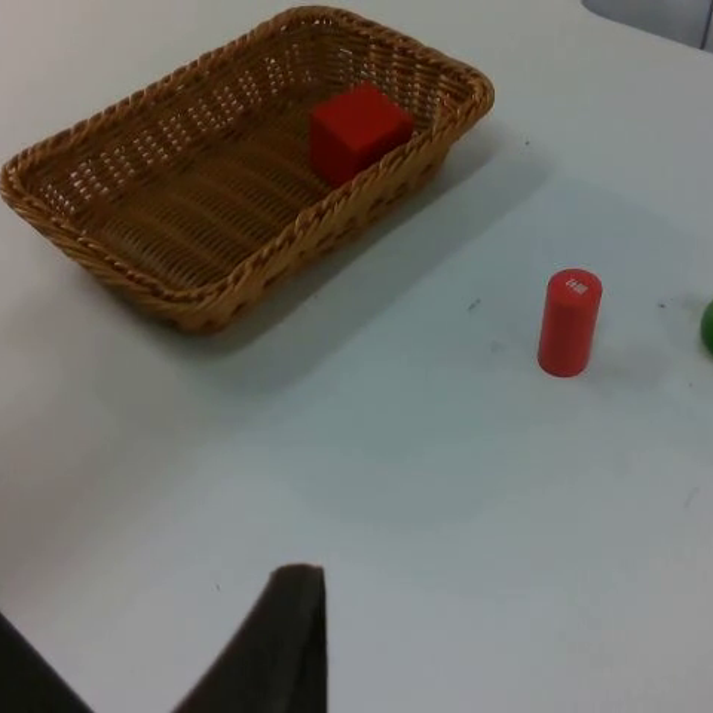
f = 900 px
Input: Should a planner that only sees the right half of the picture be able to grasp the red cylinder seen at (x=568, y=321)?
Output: Yes
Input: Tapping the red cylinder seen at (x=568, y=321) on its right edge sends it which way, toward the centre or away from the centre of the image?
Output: Toward the centre
